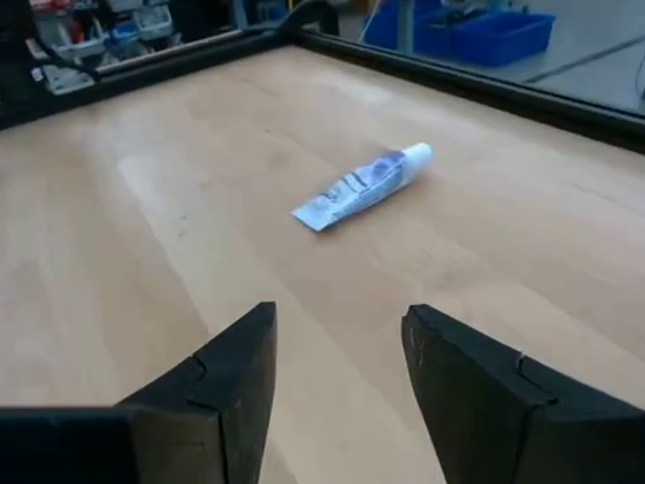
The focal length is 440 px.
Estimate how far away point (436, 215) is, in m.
0.27
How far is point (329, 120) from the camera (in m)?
0.40
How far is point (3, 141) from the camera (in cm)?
47.6
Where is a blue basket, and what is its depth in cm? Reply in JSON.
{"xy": [501, 38], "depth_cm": 261.5}
